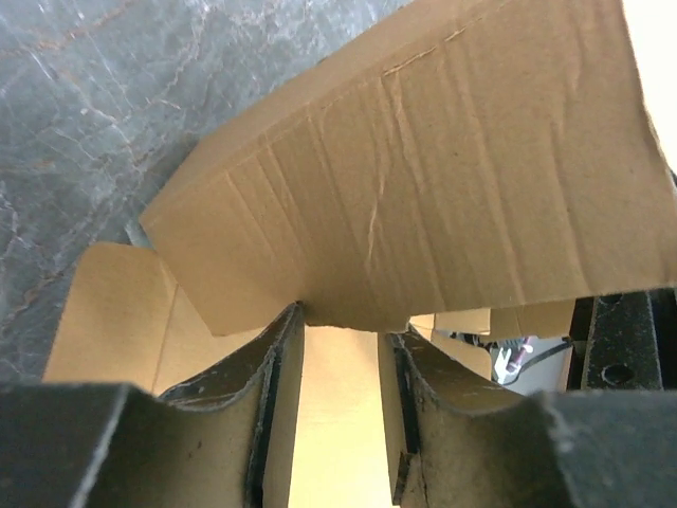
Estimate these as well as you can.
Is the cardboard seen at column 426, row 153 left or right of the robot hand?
Looks like right.
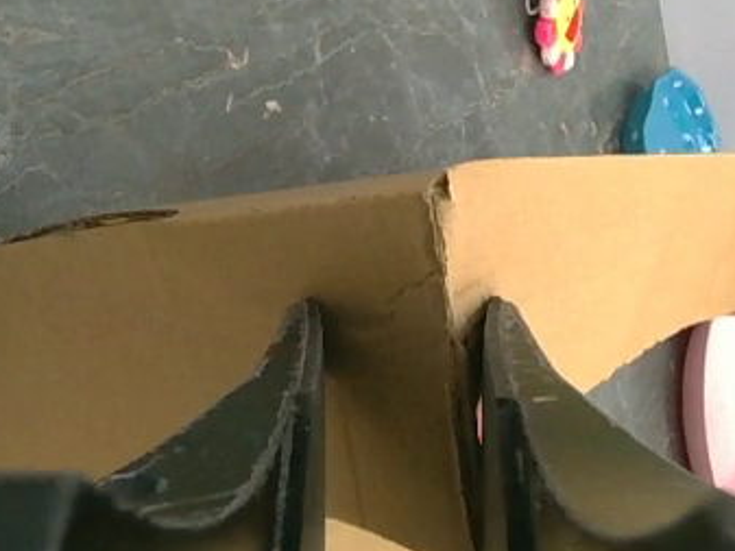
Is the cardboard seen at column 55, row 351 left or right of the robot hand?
Looks like left.
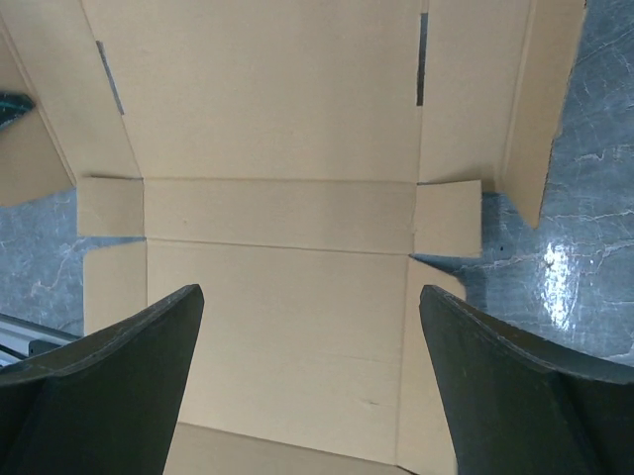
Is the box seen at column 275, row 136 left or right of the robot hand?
Looks like left.
